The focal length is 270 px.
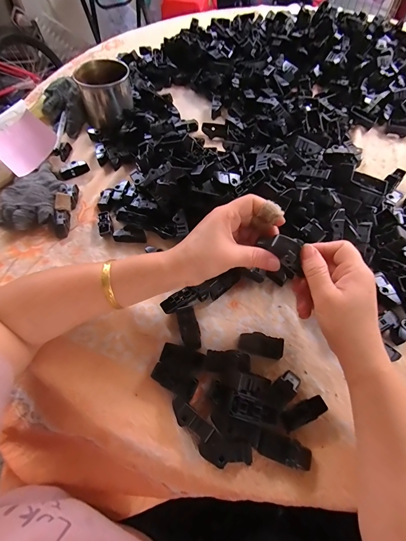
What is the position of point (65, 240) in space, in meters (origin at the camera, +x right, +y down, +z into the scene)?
(-0.203, -0.045, 0.397)

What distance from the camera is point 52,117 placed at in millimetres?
533

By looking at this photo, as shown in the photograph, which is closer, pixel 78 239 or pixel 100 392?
pixel 100 392

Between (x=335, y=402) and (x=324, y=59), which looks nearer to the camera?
(x=335, y=402)

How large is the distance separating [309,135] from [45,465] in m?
0.587

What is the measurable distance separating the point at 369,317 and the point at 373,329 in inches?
0.41

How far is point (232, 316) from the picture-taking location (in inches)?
13.25

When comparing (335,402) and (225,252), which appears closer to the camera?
(225,252)

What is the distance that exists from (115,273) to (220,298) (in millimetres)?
139

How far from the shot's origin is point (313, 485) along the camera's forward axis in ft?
0.825

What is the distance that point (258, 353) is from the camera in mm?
313

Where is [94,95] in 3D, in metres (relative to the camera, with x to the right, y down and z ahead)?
(-0.189, -0.305, 0.470)

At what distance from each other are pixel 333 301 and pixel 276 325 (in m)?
0.110

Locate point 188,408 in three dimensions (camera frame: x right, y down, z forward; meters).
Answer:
(-0.015, 0.138, 0.268)

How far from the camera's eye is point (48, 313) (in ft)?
0.905

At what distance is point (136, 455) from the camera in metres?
0.274

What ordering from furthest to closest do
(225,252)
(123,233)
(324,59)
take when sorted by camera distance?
(324,59) → (123,233) → (225,252)

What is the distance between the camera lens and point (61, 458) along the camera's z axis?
32.3 centimetres

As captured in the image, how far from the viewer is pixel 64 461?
32.2 cm

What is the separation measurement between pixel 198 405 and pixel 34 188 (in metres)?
0.392

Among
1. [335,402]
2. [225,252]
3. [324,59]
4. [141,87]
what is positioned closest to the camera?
[225,252]

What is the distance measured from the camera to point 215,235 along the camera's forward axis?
262mm

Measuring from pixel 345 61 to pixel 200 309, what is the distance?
0.599 metres
